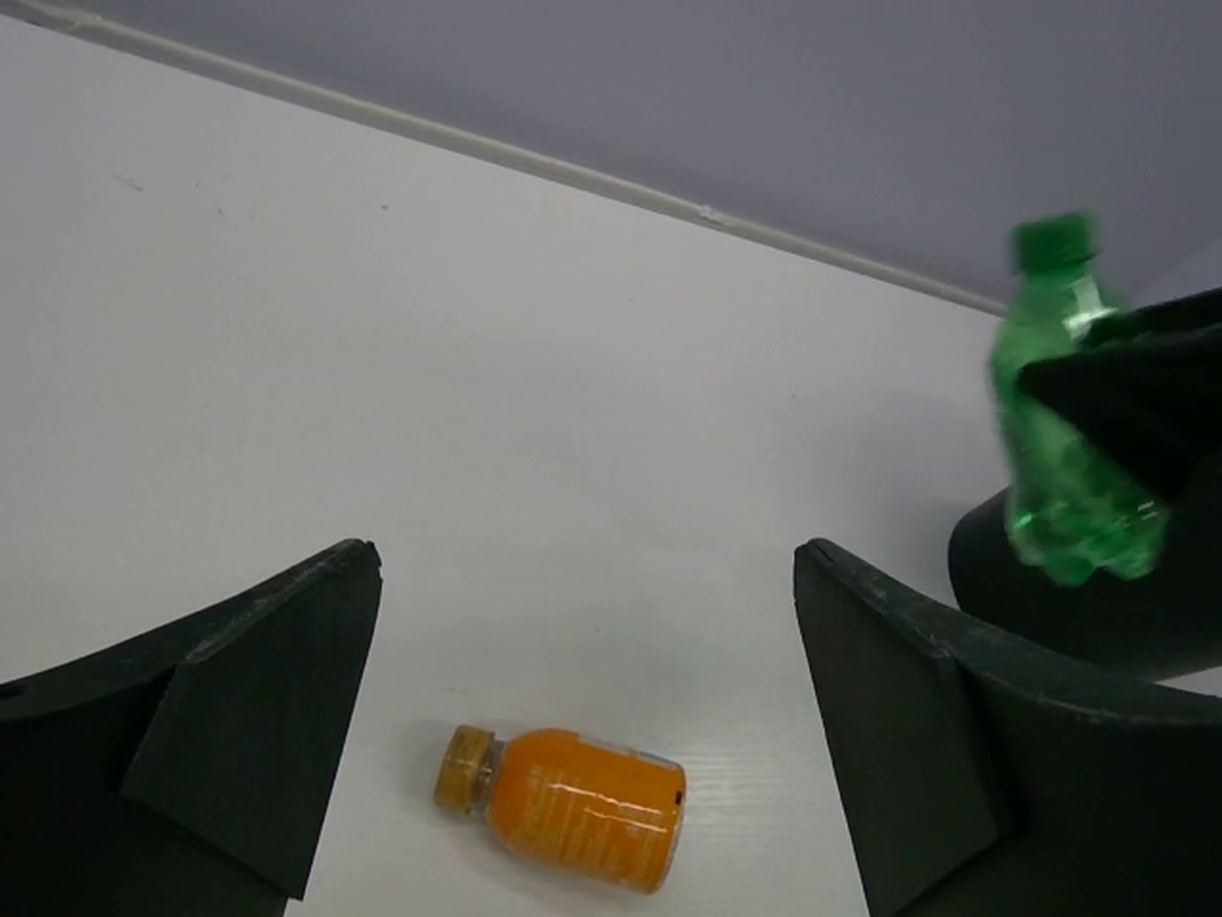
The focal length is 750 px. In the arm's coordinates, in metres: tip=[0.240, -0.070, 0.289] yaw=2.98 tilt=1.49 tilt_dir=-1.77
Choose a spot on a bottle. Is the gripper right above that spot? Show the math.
Bottle: at (579, 803)
Where the gripper would land: (386, 800)
Offset right in the image ≈ 0.080 m
Offset up in the image ≈ -0.006 m
Image right, in the arm's axes = (cos(yaw), sin(yaw)) = (cos(2.98), sin(2.98)) = (-0.987, 0.161)
Image up, in the arm's axes = (-sin(yaw), cos(yaw)) = (-0.161, -0.987)
Move = offset right × image right + offset up × image up = 0.080 × (-0.987, 0.161) + (-0.006) × (-0.161, -0.987) = (-0.078, 0.019) m
Target = tip + move = (0.240, -0.070) + (-0.078, 0.019) = (0.162, -0.051) m
Length of the move = √((-0.078)² + 0.019²) = 0.080 m
Lined up (within 0.02 m)? 0.080 ≥ 0.02, so no
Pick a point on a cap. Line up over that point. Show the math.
Cap: at (1051, 243)
Where the gripper would land: (386, 800)
Offset right in the image ≈ 0.187 m
Offset up in the image ≈ 0.164 m
Image right, in the arm's axes = (cos(yaw), sin(yaw)) = (cos(2.98), sin(2.98)) = (-0.987, 0.161)
Image up, in the arm's axes = (-sin(yaw), cos(yaw)) = (-0.161, -0.987)
Move = offset right × image right + offset up × image up = 0.187 × (-0.987, 0.161) + 0.164 × (-0.161, -0.987) = (-0.211, -0.132) m
Target = tip + move = (0.240, -0.070) + (-0.211, -0.132) = (0.029, -0.202) m
Length of the move = √((-0.211)² + (-0.132)²) = 0.249 m
Lined up before moving (within 0.02 m)? 0.249 ≥ 0.02, so no
